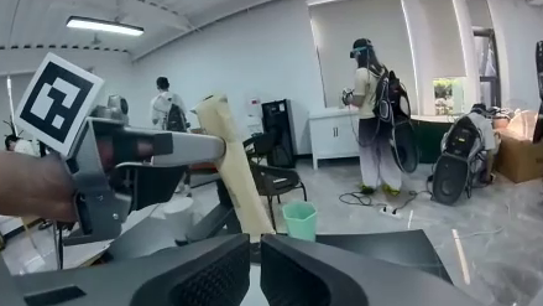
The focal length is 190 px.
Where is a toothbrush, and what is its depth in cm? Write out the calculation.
Position in the image: (230, 167)
Opposite edges: (218, 173), (248, 162)
Size in the image = sqrt((248 - 218)^2 + (173 - 162)^2) = 32 px
Actual size: about 3.5 cm
Distance from the camera = focal length * actual size / size in the image = 190 * 3.5 / 32 = 20.8 cm
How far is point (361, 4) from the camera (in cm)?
235.6
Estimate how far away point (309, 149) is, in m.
3.040
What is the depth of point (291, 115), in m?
2.970
